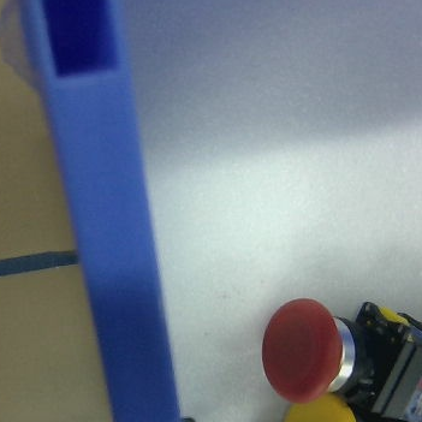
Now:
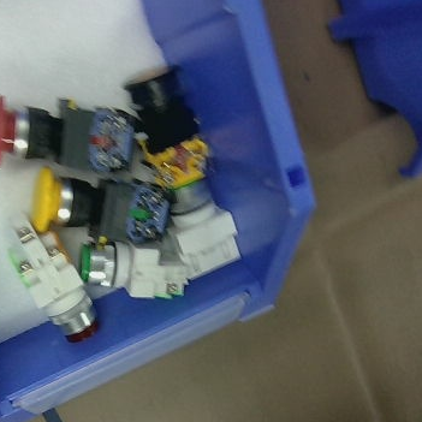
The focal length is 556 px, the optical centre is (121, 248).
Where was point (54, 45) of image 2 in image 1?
out of view
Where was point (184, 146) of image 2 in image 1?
out of view
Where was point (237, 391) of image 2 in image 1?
hidden
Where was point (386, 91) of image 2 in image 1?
out of view
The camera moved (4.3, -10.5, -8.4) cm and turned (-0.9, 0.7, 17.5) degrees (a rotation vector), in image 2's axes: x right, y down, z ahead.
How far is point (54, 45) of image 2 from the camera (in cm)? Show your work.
Same point in image 1: out of view, so can't triangulate
Estimated depth ≈ 32.5 cm
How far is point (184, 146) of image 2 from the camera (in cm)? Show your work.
Same point in image 1: out of view, so can't triangulate
Estimated depth ≈ 32.0 cm
